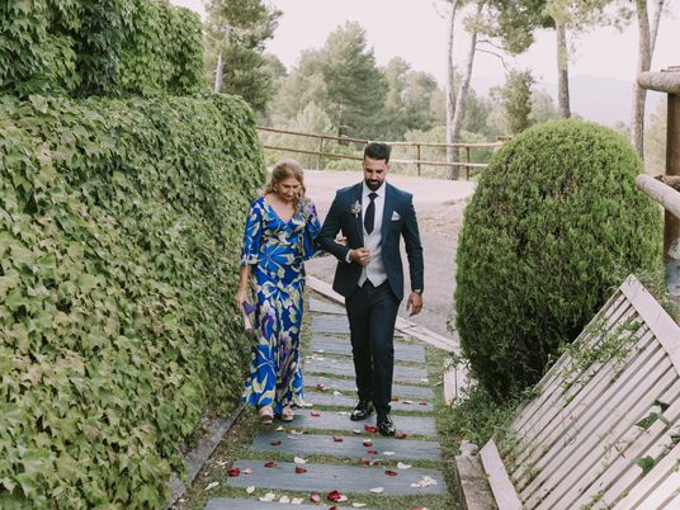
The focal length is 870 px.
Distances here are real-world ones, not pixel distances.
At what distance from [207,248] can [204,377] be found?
1202 mm

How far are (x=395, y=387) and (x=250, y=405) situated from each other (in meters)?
1.44

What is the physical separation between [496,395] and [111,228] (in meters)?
2.76

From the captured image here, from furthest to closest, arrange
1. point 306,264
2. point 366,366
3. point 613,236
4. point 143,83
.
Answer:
point 306,264 > point 143,83 > point 366,366 > point 613,236

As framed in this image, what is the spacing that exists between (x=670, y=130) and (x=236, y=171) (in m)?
4.83

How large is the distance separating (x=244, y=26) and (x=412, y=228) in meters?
27.9

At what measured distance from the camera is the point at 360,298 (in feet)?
19.7

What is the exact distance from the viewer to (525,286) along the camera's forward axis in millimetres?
5318

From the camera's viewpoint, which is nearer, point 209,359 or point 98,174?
point 98,174

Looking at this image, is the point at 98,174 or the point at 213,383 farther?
the point at 213,383

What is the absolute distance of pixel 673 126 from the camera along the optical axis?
4.55 meters

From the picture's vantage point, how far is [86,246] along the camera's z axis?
14.6 ft

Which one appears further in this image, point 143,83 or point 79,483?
point 143,83

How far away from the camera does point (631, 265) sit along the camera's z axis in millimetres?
5156

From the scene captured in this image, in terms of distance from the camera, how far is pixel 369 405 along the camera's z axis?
6464mm

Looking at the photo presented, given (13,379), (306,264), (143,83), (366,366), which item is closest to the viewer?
(13,379)

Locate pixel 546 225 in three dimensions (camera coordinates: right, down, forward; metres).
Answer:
(1.25, -0.18, 5.29)

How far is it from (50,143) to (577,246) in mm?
3023

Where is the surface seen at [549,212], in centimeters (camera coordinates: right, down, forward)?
(127, -26, 527)

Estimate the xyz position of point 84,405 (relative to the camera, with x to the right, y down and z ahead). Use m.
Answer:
(-1.16, 0.68, 3.94)

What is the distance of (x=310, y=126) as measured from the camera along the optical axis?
164ft

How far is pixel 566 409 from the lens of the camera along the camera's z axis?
4.18 metres

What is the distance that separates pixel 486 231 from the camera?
18.0 ft
